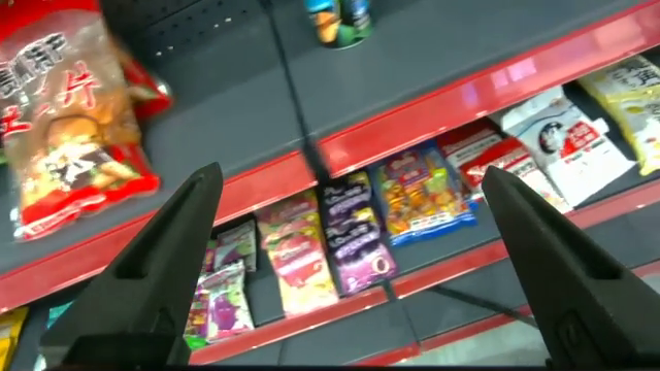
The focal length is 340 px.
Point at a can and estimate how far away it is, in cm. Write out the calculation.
Location: (340, 17)
Edge pixels: (315, 24), (371, 24)
Size in the image = 371 - 315 = 56 px
True size ~ 6.2 cm
Distance from the camera = focal length * true size / size in the image = 340 * 6.2 / 56 = 37.6 cm
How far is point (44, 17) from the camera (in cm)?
36.5
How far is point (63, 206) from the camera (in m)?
0.36
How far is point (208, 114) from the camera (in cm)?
40.4
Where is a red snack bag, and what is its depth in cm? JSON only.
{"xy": [78, 165], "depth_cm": 34.5}
